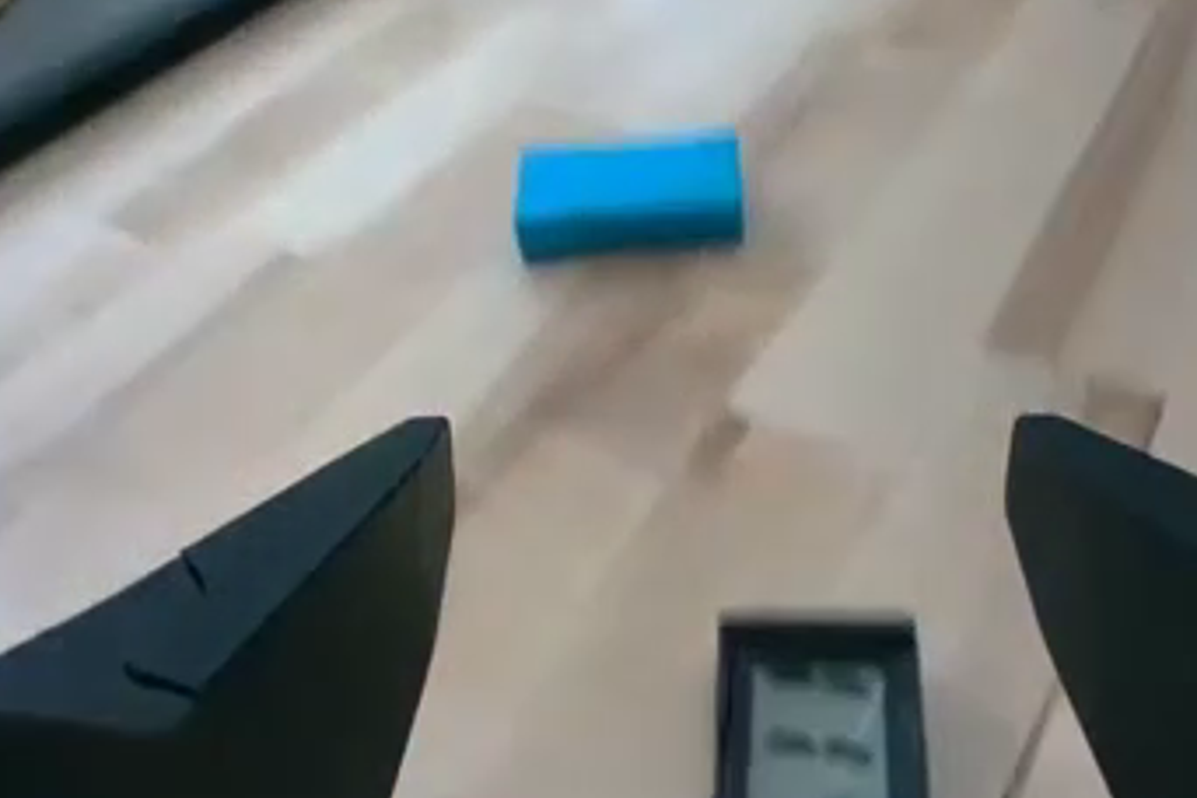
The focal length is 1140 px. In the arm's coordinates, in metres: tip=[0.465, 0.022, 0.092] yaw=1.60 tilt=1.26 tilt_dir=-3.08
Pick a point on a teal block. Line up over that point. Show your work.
Teal block: pixel (631, 197)
Going straight down, the gripper lands: below the image
Offset right in the image ≈ -0.020 m
Offset up in the image ≈ 0.178 m
Image right, in the arm's axes = (cos(yaw), sin(yaw)) = (cos(1.60), sin(1.60)) = (-0.029, 1.000)
Image up, in the arm's axes = (-sin(yaw), cos(yaw)) = (-1.000, -0.029)
Move = offset right * image right + offset up * image up = -0.020 * (-0.029, 1.000) + 0.178 * (-1.000, -0.029) = (-0.177, -0.025) m
New position = tip + move = (0.465, 0.022) + (-0.177, -0.025) = (0.288, -0.003) m
Length of the move = sqrt((-0.177)^2 + (-0.025)^2) = 0.179 m
Lined up before the move (within 0.02 m)? 0.179 >= 0.02, so no
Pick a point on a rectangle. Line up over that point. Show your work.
Rectangle: pixel (824, 747)
Going straight down, the gripper lands: below the image
Offset right in the image ≈ 0.012 m
Offset up in the image ≈ 0.025 m
Image right, in the arm's axes = (cos(yaw), sin(yaw)) = (cos(1.60), sin(1.60)) = (-0.029, 1.000)
Image up, in the arm's axes = (-sin(yaw), cos(yaw)) = (-1.000, -0.029)
Move = offset right * image right + offset up * image up = 0.012 * (-0.029, 1.000) + 0.025 * (-1.000, -0.029) = (-0.025, 0.011) m
New position = tip + move = (0.465, 0.022) + (-0.025, 0.011) = (0.440, 0.033) m
Length of the move = sqrt((-0.025)^2 + 0.011^2) = 0.027 m
Lined up before the move (within 0.02 m)? 0.027 >= 0.02, so no
